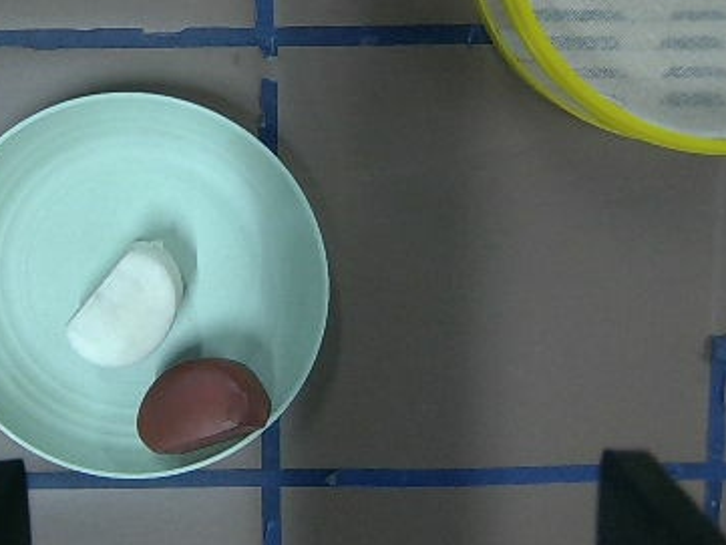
Find the gripper-frame vertical offset from the pointing axis to the pale green plate @ [101, 173].
Shift 0.3 inches up to line up.
What forward distance along the gripper's pointing direction separates the fingertips from the pale green plate @ [101, 173]?
Estimated 12.9 inches.
Left/right offset of the pale green plate @ [101, 173] with respect to the end effector?
3.3 inches to the left, approximately.
